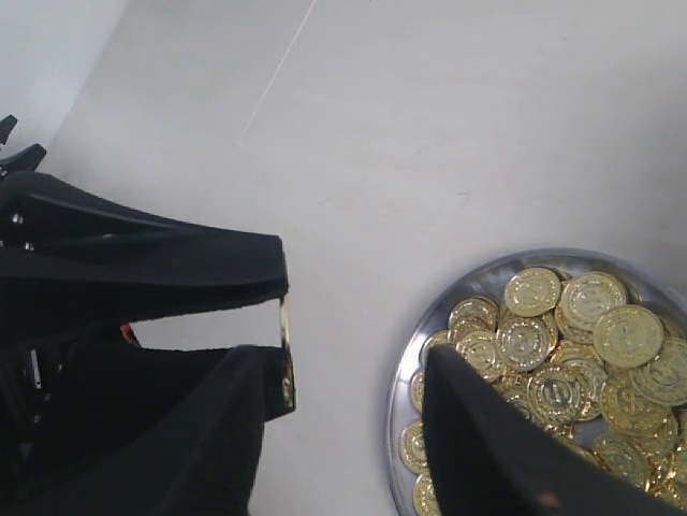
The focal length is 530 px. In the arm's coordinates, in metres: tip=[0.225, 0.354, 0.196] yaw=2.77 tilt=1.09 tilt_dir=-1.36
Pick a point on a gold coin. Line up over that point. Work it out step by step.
Gold coin: at (628, 333)
Where the gripper would land: (661, 456)
Gap right in the image ≈ -0.001 m
Gap up in the image ≈ 0.060 m
Image right, in the arm's axes = (cos(yaw), sin(yaw)) = (cos(2.77), sin(2.77)) = (-0.932, 0.363)
Image up, in the arm's axes = (-sin(yaw), cos(yaw)) = (-0.363, -0.932)
Move = gap right · image right + gap up · image up = -0.001 · (-0.932, 0.363) + 0.060 · (-0.363, -0.932) = (-0.021, -0.056) m
Target = tip + move = (0.225, 0.354) + (-0.021, -0.056) = (0.204, 0.298) m
Distance to move = √((-0.021)² + (-0.056)²) = 0.060 m
Already lined up (within 0.02 m)? 0.060 ≥ 0.02, so no
